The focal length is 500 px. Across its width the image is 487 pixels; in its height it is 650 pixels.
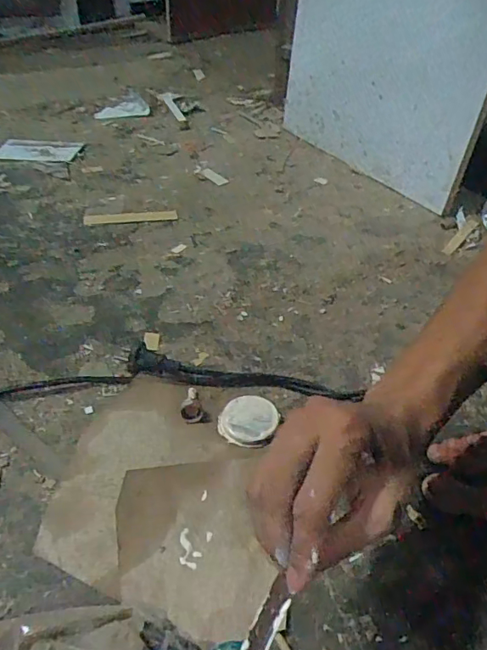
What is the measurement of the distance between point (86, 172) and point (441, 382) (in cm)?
66.9

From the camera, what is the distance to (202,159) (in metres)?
0.88

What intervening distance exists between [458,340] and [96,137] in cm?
79.1

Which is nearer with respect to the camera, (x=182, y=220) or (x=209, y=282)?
(x=209, y=282)

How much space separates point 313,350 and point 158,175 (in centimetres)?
43.7

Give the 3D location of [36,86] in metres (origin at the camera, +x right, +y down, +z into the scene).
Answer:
(-0.466, -0.538, 1.119)

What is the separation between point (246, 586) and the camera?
1.219 ft

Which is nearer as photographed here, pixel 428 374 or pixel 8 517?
pixel 428 374

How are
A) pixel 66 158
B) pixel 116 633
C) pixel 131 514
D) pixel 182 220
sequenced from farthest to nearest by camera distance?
pixel 66 158 → pixel 182 220 → pixel 131 514 → pixel 116 633

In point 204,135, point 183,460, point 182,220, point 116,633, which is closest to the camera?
point 116,633

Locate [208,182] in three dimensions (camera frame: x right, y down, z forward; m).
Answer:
(-0.058, -0.235, 0.822)

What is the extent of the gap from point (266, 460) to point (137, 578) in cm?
17.7

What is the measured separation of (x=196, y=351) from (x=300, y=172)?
18.02 inches

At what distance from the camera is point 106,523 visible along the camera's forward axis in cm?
40.1

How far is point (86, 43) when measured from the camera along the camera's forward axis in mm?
1235

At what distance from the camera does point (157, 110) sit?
100.3 cm

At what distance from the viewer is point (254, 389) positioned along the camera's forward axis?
52.2 centimetres

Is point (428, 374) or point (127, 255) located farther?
point (127, 255)

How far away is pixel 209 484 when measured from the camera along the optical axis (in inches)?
16.91

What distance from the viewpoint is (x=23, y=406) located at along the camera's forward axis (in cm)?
48.6

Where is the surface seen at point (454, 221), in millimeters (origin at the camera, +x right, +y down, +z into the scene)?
(329, -161, 775)

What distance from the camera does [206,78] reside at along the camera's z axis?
1.24 meters
